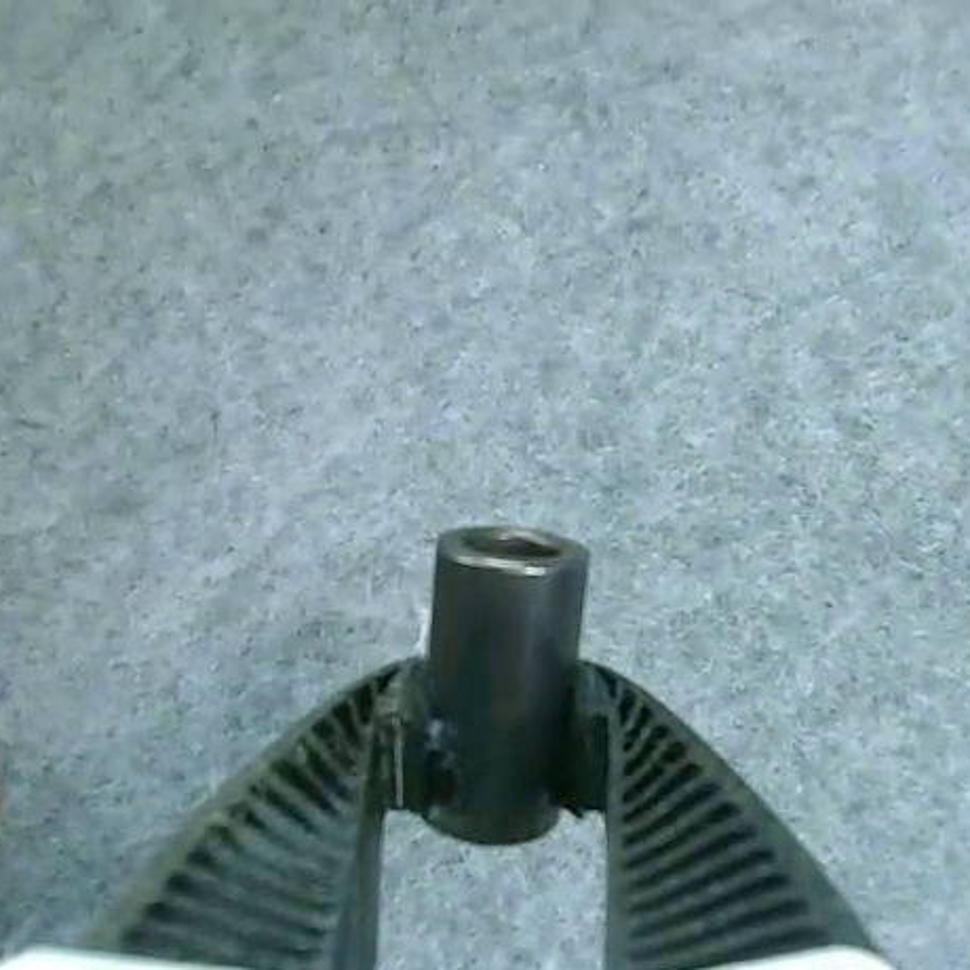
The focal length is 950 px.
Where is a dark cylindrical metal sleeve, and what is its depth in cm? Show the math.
Position in the image: (509, 595)
Opposite edges: (421, 676), (574, 694)
Apparent size = sqrt((574 - 421)^2 + (694 - 676)^2) = 154 px
Physical size ≈ 2.0 cm
Depth = focal length * physical size / apparent size = 950 * 2.0 / 154 = 12.3 cm
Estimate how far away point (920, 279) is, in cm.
22.1
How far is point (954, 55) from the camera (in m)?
0.24
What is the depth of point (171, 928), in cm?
8.2
